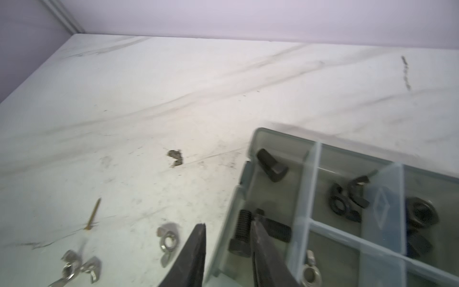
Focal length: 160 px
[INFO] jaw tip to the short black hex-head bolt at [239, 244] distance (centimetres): 8
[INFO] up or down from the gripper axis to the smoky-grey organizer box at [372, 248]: down
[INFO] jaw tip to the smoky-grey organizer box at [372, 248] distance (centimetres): 12
